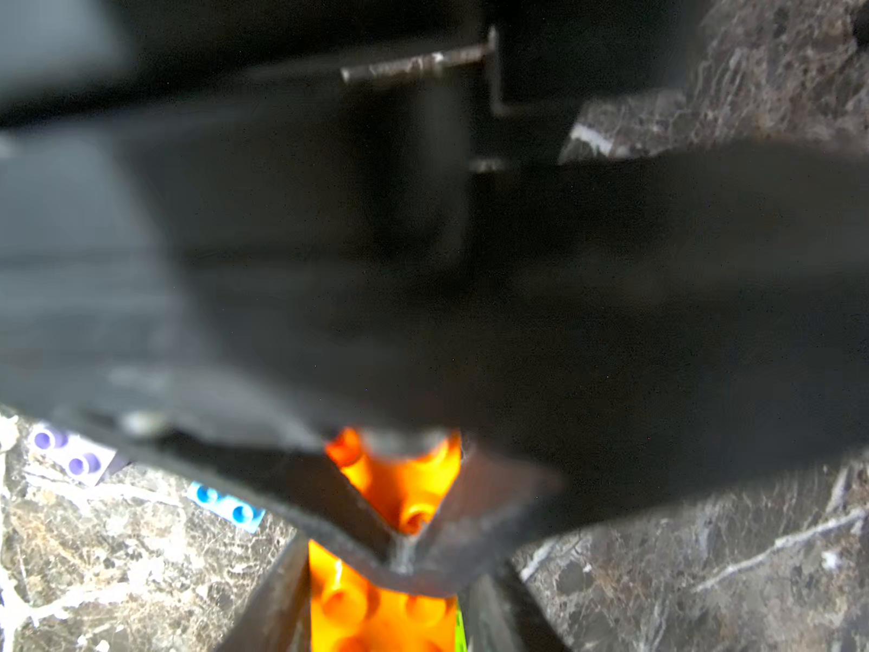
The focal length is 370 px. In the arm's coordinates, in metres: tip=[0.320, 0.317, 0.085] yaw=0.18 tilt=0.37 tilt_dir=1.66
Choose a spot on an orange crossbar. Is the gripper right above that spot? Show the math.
Orange crossbar: pixel (377, 616)
Going straight down, the gripper lands at: (387, 544)
Error right in the picture ≈ -0.003 m
Error up in the picture ≈ -0.004 m
Picture right, in the arm's axes = (cos(yaw), sin(yaw)) = (cos(0.18), sin(0.18)) = (0.984, 0.179)
Picture up, in the arm's axes = (-sin(yaw), cos(yaw)) = (-0.179, 0.984)
Move = error right × picture right + error up × picture up = -0.003 × (0.984, 0.179) + (-0.004) × (-0.179, 0.984) = (-0.002, -0.004) m
Target = tip + move = (0.320, 0.317) + (-0.002, -0.004) = (0.318, 0.313) m
Distance to move = √((-0.002)² + (-0.004)²) = 0.004 m
Lined up (within 0.02 m)? 0.004 < 0.02, so yes
